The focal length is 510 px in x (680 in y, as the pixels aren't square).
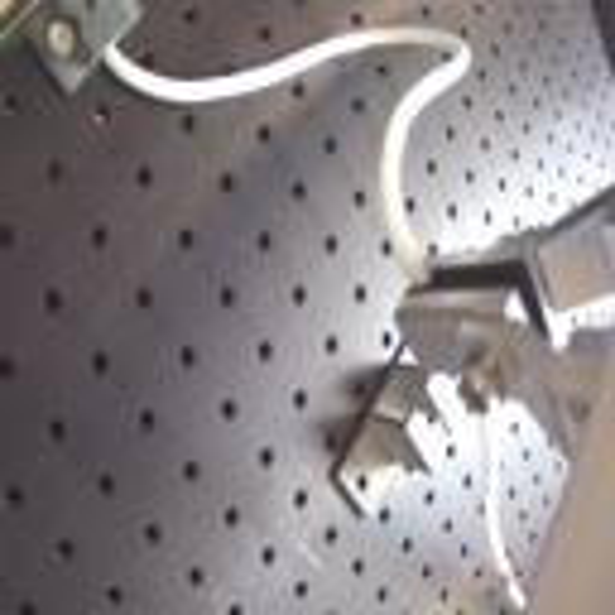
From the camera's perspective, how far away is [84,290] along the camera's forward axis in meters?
0.169

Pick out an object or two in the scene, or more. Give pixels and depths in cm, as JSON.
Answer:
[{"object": "metal fixture", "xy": [396, 434], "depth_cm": 23.3}]

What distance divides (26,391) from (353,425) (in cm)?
14.9

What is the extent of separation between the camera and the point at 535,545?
0.351m

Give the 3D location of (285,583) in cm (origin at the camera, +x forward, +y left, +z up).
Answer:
(22.1, 1.2, -9.5)

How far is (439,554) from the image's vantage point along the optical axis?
283 mm

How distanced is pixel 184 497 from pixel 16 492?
6.7 cm

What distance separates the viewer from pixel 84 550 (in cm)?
16.9

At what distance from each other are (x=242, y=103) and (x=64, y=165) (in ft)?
0.252

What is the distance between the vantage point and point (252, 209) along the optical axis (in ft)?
0.683

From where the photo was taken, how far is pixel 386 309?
0.253m

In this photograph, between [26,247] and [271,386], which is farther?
[271,386]

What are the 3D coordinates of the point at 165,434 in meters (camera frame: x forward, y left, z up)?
(0.188, 0.057, -0.036)

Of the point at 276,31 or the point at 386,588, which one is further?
the point at 386,588

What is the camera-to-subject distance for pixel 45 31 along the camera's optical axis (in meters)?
0.152

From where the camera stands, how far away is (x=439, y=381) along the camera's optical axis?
23.5cm

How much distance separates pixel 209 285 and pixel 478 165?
0.183 m

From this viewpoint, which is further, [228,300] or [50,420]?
[228,300]
